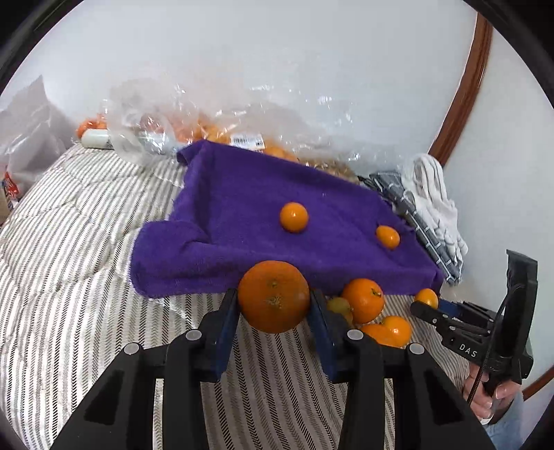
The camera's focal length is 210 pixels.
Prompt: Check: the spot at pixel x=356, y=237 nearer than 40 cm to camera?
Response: yes

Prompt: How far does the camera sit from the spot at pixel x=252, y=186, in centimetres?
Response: 27.6 cm

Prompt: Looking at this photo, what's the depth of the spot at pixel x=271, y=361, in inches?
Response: 5.0 in

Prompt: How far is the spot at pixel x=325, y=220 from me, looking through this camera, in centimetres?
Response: 28.5 cm

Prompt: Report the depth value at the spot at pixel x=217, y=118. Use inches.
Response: 12.3 in

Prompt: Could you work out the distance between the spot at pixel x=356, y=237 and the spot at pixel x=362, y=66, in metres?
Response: 0.420 m

